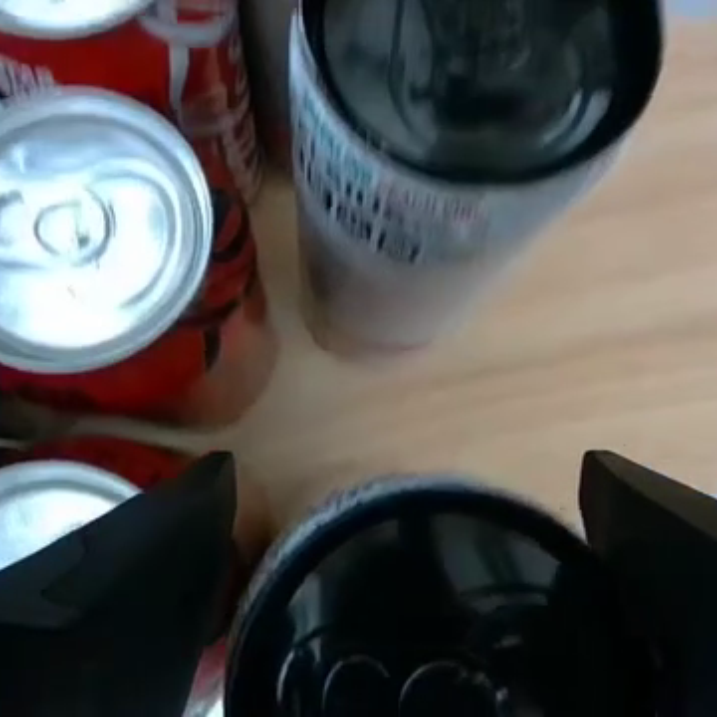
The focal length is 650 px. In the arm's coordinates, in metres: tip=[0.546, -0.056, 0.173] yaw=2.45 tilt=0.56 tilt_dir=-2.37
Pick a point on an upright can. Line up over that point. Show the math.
Upright can: at (419, 610)
Going straight down, the gripper lands at: (401, 476)
Offset right in the image ≈ -0.002 m
Offset up in the image ≈ -0.018 m
Image right, in the arm's axes = (cos(yaw), sin(yaw)) = (cos(2.45), sin(2.45)) = (-0.770, 0.638)
Image up, in the arm's axes = (-sin(yaw), cos(yaw)) = (-0.638, -0.770)
Move = offset right * image right + offset up * image up = -0.002 * (-0.770, 0.638) + (-0.018) * (-0.638, -0.770) = (0.013, 0.013) m
Target = tip + move = (0.546, -0.056) + (0.013, 0.013) = (0.559, -0.043) m
Distance to move = sqrt(0.013^2 + 0.013^2) = 0.018 m
Lined up to begin with (within 0.02 m)? 0.018 < 0.02, so yes
